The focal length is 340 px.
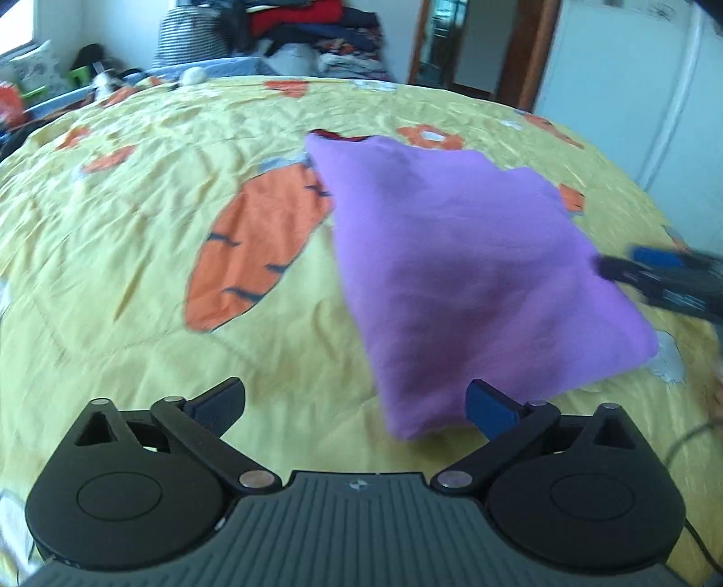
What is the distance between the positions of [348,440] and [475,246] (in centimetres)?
13.9

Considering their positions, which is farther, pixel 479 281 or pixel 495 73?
pixel 495 73

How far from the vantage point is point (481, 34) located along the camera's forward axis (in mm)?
2765

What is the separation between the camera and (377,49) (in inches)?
65.90

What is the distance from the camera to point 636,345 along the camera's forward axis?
0.609 ft

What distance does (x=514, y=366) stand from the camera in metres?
0.169

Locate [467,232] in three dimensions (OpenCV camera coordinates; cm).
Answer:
(7.2, -4.7, 21.2)

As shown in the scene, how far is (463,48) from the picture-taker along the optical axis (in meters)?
2.948

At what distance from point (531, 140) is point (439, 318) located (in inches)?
19.96

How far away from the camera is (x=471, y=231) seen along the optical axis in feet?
0.705

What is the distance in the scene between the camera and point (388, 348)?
0.153m

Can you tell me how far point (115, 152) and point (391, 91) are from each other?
503 mm

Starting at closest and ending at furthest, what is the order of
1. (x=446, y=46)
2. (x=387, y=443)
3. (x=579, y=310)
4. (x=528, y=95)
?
(x=387, y=443) → (x=579, y=310) → (x=528, y=95) → (x=446, y=46)

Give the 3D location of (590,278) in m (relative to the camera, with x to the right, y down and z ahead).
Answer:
(0.191, -0.020, 0.229)

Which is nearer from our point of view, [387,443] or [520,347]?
[387,443]

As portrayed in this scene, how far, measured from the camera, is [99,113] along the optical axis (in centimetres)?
42.1

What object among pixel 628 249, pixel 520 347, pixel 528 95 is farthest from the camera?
pixel 528 95

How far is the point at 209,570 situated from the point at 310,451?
113mm

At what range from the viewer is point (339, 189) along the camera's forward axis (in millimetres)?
223

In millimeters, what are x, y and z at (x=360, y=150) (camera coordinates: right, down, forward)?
(2, -127, 261)

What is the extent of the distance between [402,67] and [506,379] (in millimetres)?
2522

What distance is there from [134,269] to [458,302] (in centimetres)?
21.5

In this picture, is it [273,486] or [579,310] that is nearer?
[273,486]
